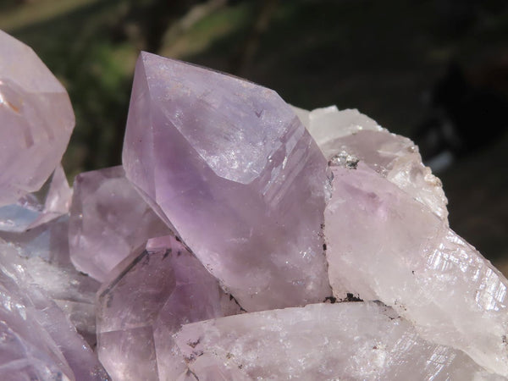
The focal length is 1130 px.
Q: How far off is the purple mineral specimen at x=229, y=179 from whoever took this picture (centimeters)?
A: approx. 12.9 cm
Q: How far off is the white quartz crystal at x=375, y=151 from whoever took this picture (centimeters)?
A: approx. 15.2 cm
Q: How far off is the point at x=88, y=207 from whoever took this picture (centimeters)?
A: approx. 15.0 cm
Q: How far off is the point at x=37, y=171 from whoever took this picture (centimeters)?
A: approx. 14.2 cm
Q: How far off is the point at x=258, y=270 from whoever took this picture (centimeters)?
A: approx. 13.1 cm
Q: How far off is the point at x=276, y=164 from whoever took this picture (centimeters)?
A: approx. 13.2 cm
